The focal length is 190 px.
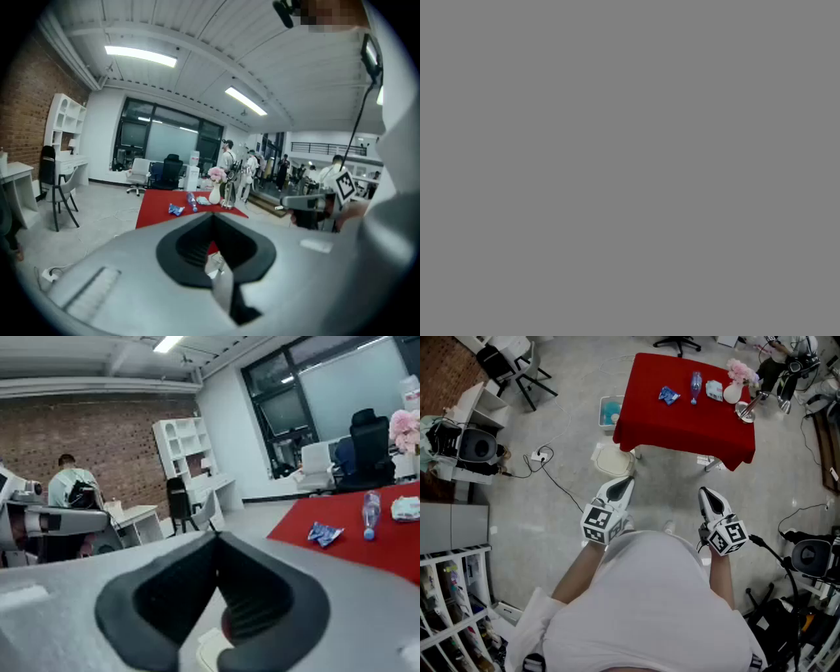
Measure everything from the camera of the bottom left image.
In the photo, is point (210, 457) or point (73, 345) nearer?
point (73, 345)

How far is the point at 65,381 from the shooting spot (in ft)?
5.438

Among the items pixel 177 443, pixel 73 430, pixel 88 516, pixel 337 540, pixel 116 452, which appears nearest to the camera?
pixel 88 516

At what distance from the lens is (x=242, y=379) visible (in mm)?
3046

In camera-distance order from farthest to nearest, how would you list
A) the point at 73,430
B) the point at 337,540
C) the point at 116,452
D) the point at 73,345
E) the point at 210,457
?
1. the point at 210,457
2. the point at 116,452
3. the point at 73,430
4. the point at 73,345
5. the point at 337,540

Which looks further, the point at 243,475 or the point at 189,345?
the point at 243,475

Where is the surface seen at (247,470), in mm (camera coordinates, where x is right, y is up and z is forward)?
(708, 613, 3557)

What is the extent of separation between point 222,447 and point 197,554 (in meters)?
3.781

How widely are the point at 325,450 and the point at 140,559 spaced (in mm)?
2987

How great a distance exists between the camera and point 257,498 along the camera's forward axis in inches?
144.44

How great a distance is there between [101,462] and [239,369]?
116.86 inches

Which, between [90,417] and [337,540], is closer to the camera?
[337,540]

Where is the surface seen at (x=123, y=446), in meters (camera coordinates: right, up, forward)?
(-1.334, 0.814, 2.683)

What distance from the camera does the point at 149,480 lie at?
3.024m

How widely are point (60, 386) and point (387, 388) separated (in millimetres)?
4476

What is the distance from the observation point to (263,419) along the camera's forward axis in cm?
330.2

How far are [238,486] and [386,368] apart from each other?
3226mm

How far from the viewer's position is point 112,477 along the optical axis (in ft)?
8.542

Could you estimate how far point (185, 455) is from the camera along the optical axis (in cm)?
317.2

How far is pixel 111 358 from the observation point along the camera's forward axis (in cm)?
197.6

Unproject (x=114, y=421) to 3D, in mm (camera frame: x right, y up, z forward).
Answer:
(-1481, 1159, 2548)

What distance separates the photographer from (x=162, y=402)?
3122 millimetres

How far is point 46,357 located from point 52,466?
141.0 centimetres
